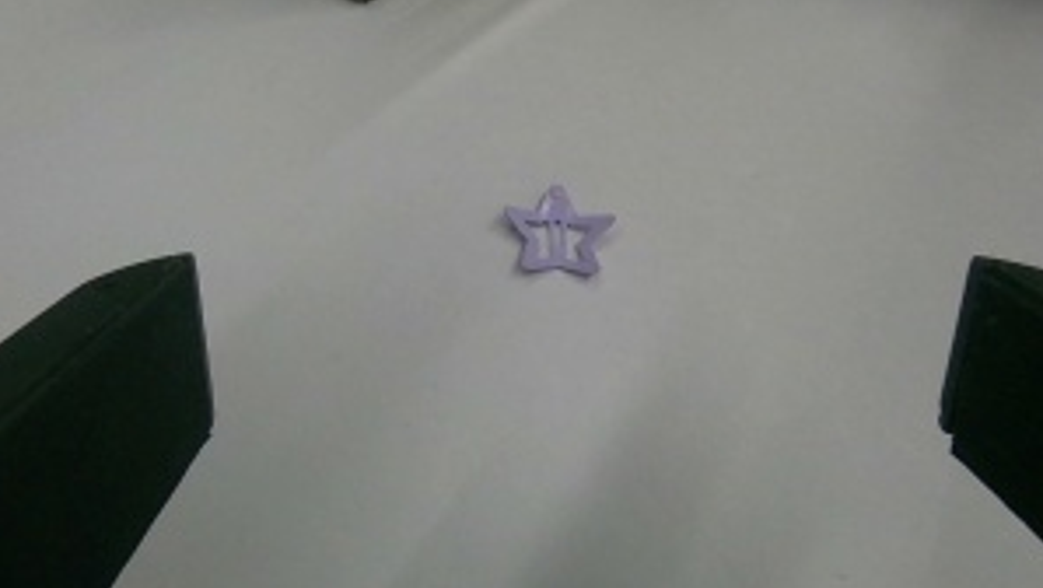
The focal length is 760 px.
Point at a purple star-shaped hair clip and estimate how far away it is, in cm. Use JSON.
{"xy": [558, 239], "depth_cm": 19.6}
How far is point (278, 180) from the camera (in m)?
0.200
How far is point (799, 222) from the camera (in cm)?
21.3
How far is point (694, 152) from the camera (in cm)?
22.6
